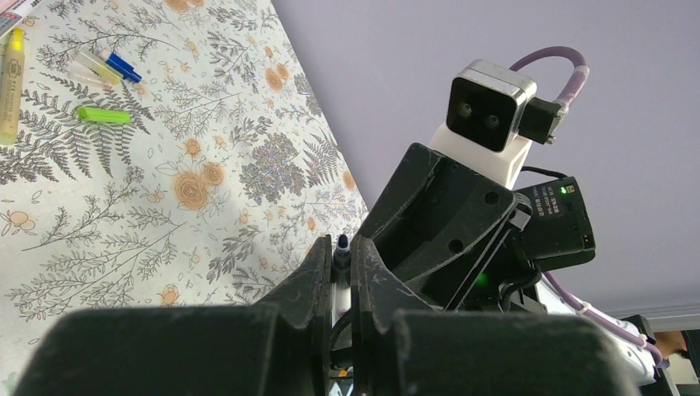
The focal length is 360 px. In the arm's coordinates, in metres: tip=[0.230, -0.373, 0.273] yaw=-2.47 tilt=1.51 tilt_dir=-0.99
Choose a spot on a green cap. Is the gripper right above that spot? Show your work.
Green cap: pixel (96, 115)
Spot straight below the gripper: (66, 329)
Offset right in the image: about -0.054 m (measured parallel to the ground, though from here the point appears right of the landing spot)
Offset up in the image: about 0.177 m
Image right, in the arm's axes = (cos(yaw), sin(yaw)) = (cos(-2.47), sin(-2.47)) = (-0.783, -0.622)
Image up, in the arm's axes = (-sin(yaw), cos(yaw)) = (0.622, -0.783)
Move = offset right * image right + offset up * image up = -0.054 * (-0.783, -0.622) + 0.177 * (0.622, -0.783) = (0.152, -0.105) m
Target = tip + move = (0.230, -0.373) + (0.152, -0.105) = (0.382, -0.478) m
Distance to move = sqrt(0.152^2 + (-0.105)^2) = 0.185 m
Lined up (within 0.02 m)? 0.185 >= 0.02, so no
